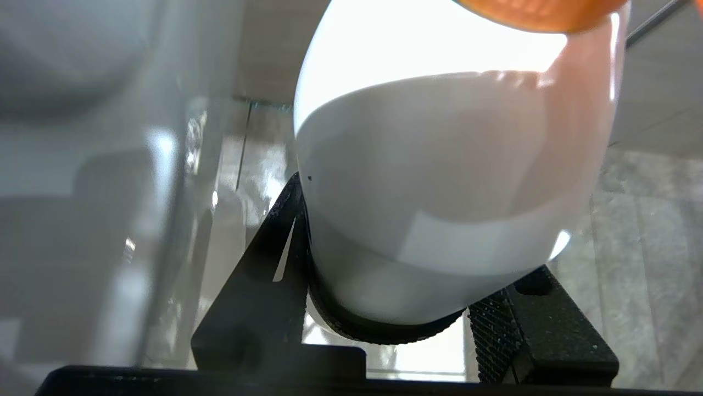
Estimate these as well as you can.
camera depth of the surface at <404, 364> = 0.488 m.
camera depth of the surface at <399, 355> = 0.487 m.
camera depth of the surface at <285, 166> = 0.620 m.
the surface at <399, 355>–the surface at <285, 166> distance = 0.356 m.
